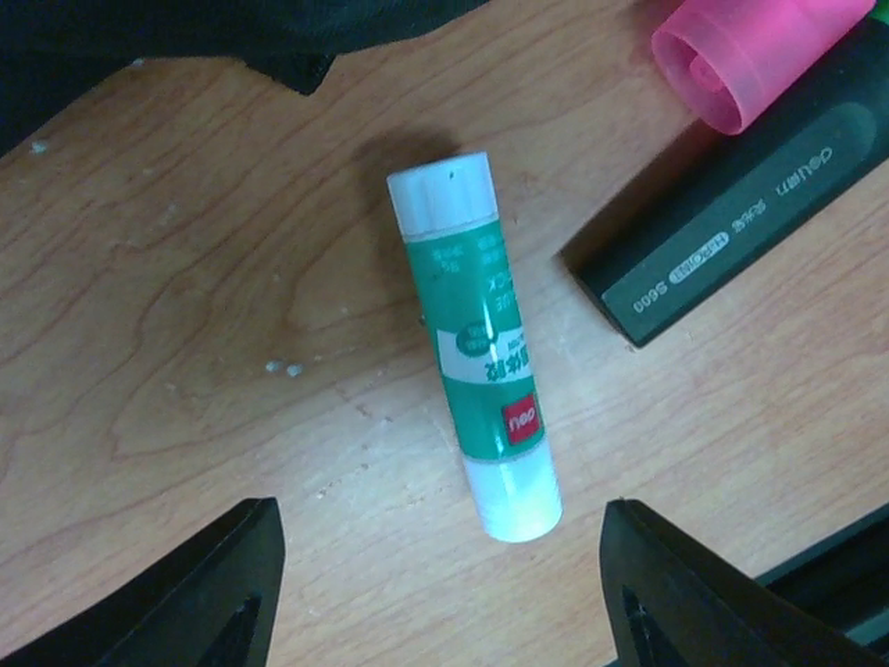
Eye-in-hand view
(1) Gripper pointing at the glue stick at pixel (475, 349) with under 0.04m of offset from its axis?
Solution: yes
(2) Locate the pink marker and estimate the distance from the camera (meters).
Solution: (757, 53), 0.098m
